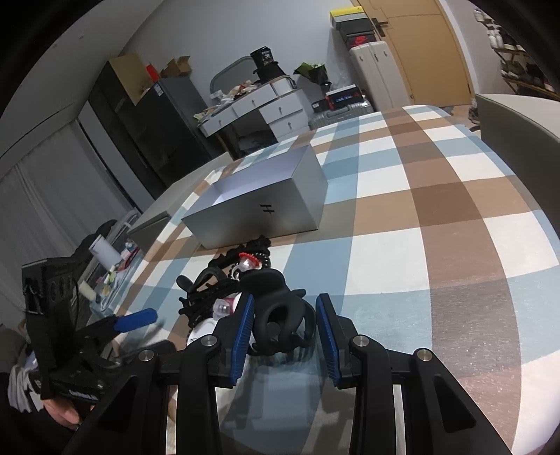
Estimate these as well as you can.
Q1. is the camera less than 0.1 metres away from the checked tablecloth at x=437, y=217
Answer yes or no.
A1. no

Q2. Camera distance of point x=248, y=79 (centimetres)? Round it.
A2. ~165 centimetres

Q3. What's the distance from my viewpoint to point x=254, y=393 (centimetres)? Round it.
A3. ~12 centimetres

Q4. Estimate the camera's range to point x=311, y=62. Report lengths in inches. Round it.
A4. ~58 inches

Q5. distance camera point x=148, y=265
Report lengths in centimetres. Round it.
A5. ~42 centimetres

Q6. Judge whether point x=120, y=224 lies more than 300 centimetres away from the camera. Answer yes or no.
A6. no

